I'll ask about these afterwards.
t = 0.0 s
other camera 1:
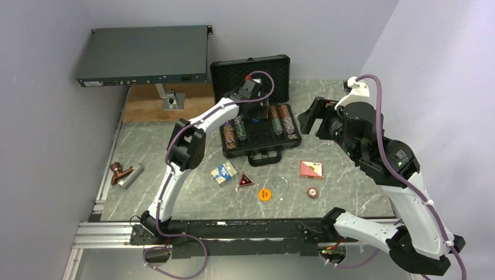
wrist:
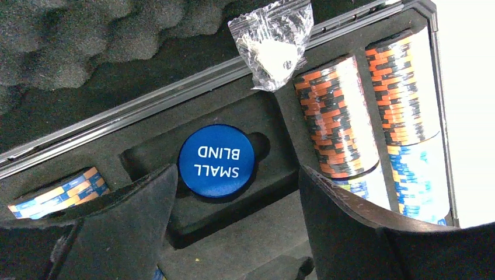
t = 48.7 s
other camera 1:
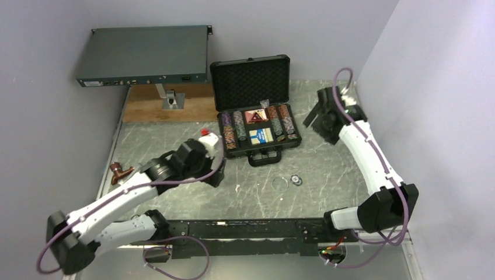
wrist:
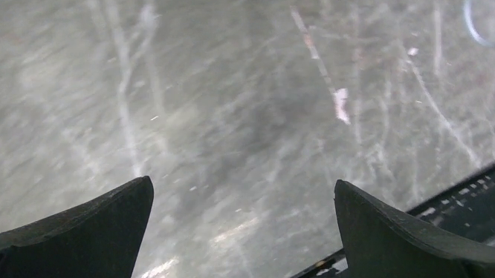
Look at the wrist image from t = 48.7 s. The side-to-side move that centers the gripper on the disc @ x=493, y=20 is 226 mm to the right.
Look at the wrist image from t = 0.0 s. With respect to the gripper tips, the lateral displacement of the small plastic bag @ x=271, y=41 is 18 mm to the right.
